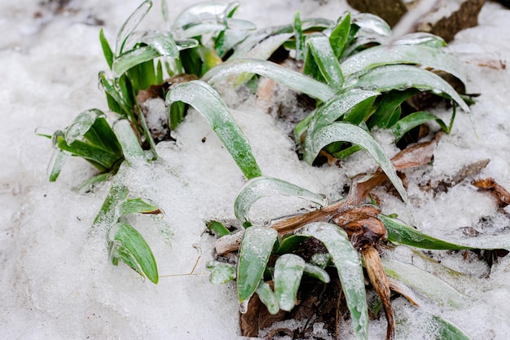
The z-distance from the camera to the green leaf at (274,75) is 0.699 metres.
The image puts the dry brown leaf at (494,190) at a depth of 0.713 metres.
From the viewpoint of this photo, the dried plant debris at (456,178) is 0.726 metres away.
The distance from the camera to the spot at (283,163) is 0.700 metres.
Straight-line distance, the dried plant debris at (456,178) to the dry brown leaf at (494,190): 0.037 metres.
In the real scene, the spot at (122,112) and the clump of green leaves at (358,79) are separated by 0.242 metres, point to point.
